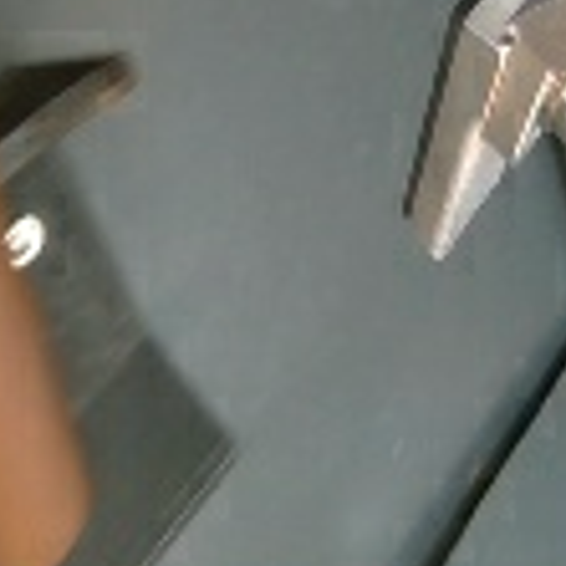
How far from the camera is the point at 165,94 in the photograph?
10.17 inches

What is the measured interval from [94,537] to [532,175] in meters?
0.244

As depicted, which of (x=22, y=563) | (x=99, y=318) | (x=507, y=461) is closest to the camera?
(x=22, y=563)

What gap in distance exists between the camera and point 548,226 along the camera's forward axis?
15.33 inches

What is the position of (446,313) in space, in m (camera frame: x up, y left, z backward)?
(-0.009, -0.069, -0.352)

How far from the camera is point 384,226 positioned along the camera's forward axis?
1.068 ft

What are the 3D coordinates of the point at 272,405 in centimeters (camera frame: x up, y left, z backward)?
(-3.3, 0.4, -30.0)

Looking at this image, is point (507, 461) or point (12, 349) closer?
point (12, 349)

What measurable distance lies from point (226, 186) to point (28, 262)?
0.250 feet

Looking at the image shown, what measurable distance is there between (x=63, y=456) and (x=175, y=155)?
90 millimetres

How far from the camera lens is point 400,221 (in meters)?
0.330

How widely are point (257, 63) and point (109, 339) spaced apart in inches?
3.54

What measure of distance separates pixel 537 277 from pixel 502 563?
100 millimetres

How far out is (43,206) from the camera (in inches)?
9.07

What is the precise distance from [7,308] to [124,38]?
4.28 inches

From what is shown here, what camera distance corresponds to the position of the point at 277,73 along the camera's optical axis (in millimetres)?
285

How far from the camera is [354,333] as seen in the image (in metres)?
0.321

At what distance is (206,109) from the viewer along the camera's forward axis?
268 mm

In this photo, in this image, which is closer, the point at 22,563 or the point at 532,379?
the point at 22,563

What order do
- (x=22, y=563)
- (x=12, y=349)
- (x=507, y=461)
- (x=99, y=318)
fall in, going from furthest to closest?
1. (x=507, y=461)
2. (x=99, y=318)
3. (x=22, y=563)
4. (x=12, y=349)

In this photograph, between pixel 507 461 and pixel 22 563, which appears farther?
pixel 507 461

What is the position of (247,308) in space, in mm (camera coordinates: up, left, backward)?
(-6, 13, -288)

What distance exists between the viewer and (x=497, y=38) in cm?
10.1
